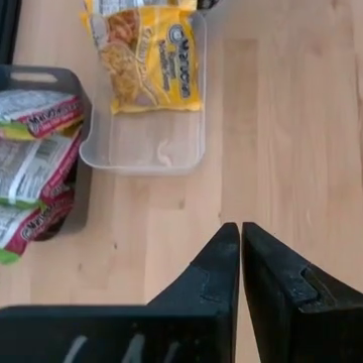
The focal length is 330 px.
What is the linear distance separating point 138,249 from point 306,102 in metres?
0.298

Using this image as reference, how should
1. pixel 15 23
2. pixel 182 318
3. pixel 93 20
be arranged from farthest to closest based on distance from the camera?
pixel 15 23 > pixel 93 20 > pixel 182 318

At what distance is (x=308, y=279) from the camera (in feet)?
0.213

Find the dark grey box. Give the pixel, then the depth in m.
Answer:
(38, 75), 0.405 m

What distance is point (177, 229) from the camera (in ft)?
1.370

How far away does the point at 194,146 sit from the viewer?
43.6cm

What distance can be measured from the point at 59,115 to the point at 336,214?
0.356 meters

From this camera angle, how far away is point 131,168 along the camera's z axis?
43.4 centimetres

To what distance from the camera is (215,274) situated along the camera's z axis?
6.9cm

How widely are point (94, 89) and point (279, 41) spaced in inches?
10.63

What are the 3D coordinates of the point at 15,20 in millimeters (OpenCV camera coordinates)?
(-233, -228, 484)

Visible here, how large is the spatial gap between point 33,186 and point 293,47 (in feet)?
1.254

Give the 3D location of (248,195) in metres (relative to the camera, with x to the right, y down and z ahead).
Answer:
(0.088, 0.018, 0.418)

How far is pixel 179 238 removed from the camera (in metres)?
0.416

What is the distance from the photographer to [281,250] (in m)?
0.081

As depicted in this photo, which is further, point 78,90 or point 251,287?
point 78,90

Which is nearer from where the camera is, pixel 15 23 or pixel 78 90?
pixel 78 90

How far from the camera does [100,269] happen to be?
0.416 meters
